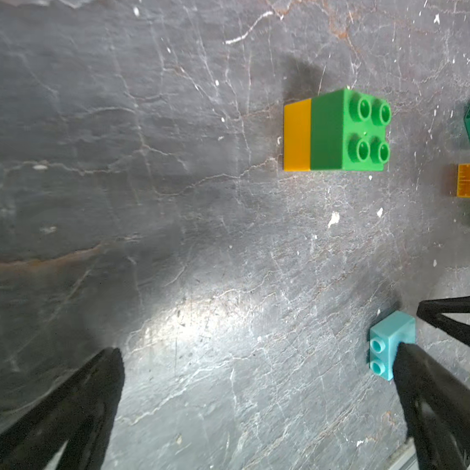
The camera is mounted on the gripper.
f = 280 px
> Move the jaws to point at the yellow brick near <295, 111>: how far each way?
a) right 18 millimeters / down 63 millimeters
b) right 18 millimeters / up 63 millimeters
b
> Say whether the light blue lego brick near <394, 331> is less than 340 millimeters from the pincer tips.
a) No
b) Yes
b
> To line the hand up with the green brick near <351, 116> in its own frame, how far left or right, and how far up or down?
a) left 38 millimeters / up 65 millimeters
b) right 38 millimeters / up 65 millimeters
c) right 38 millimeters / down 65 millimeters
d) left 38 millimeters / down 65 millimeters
b
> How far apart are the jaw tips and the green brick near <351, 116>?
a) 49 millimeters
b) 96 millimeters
b
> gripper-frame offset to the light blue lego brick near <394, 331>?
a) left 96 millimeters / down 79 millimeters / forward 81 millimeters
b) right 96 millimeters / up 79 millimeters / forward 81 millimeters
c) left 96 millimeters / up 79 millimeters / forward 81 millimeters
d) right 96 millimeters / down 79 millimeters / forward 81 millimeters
d
